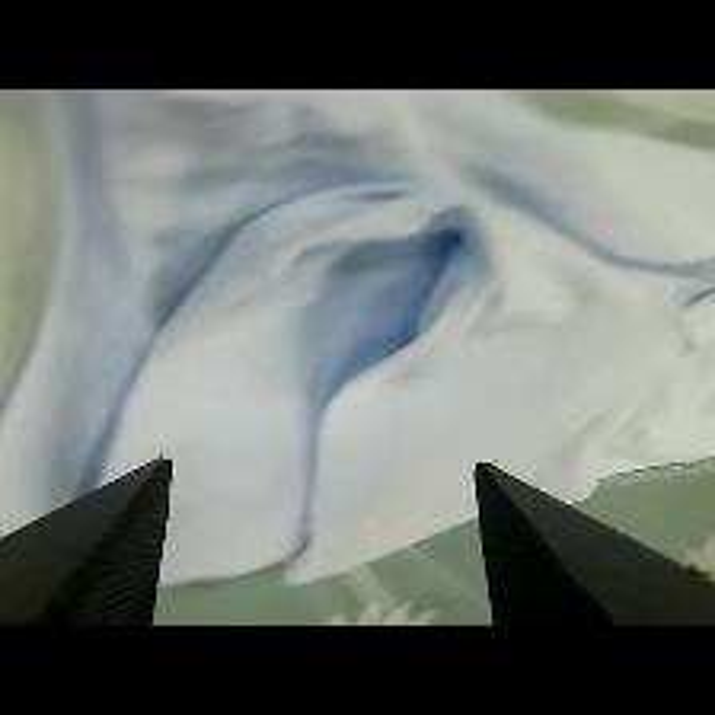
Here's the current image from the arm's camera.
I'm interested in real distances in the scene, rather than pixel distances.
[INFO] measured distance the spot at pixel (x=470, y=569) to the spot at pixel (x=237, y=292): 8.3 inches.
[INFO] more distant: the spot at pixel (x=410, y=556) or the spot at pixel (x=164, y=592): The spot at pixel (x=410, y=556).
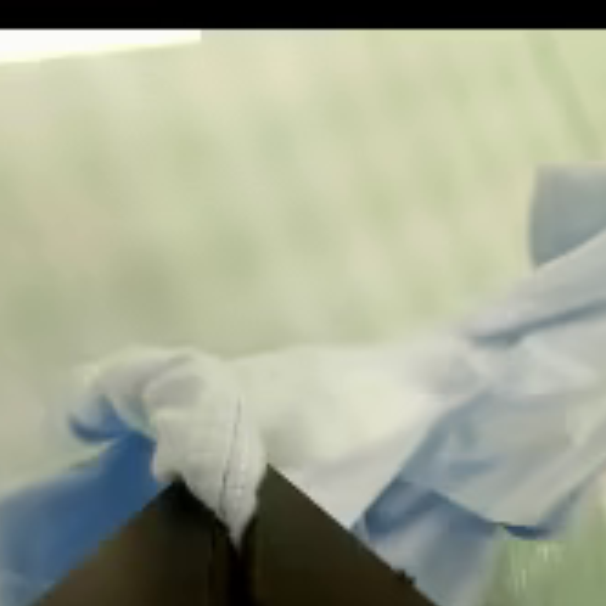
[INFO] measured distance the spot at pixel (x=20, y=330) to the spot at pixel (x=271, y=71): 11.2 inches.
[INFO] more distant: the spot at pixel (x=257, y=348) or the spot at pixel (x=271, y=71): The spot at pixel (x=271, y=71).
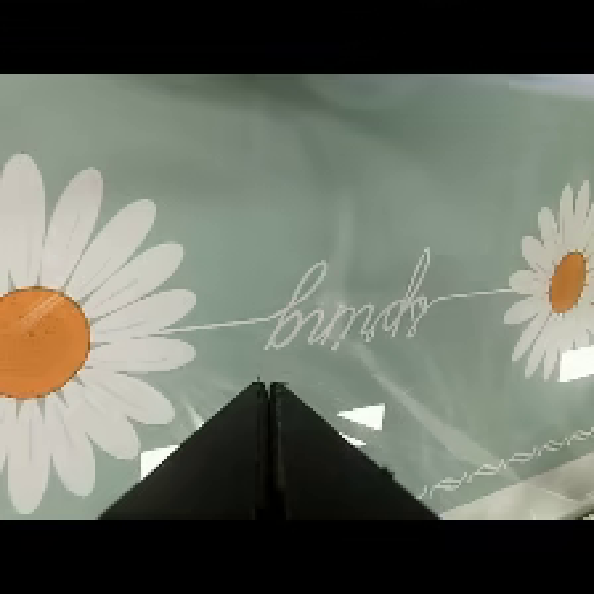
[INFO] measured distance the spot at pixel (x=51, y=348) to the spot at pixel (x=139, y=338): 1.2 inches.
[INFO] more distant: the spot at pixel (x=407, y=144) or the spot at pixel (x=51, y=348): The spot at pixel (x=407, y=144).
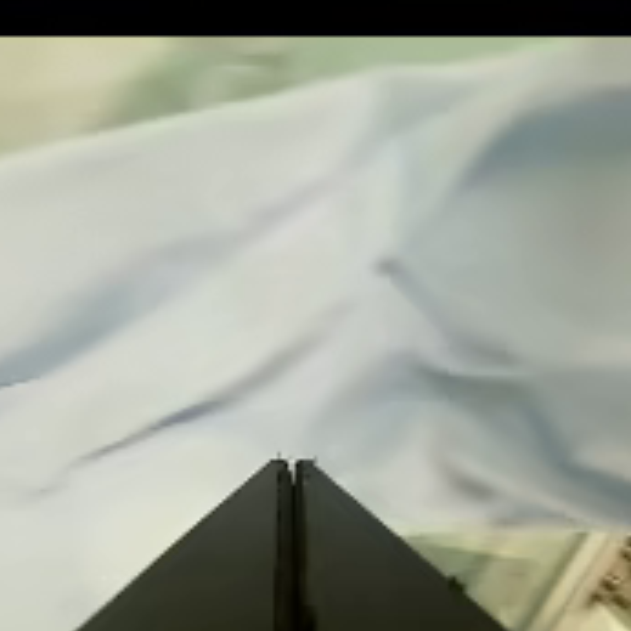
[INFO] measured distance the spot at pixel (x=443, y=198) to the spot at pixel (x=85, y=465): 6.5 inches.
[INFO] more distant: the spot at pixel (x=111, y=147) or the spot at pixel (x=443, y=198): The spot at pixel (x=443, y=198).
